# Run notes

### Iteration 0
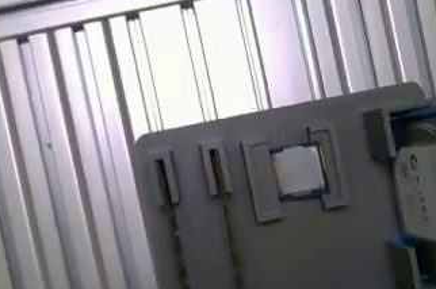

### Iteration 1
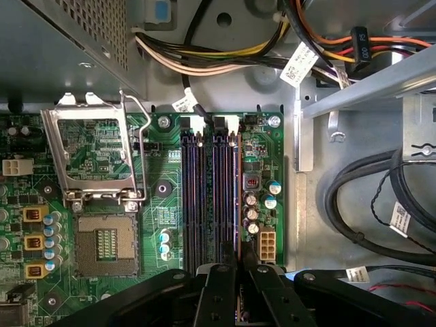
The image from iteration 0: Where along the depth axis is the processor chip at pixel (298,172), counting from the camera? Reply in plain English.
14.4 inches.

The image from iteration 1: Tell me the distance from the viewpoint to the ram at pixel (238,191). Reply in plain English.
About 6.7 inches from the camera.

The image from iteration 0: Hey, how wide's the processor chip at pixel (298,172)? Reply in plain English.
Probably around 1.2 inches.

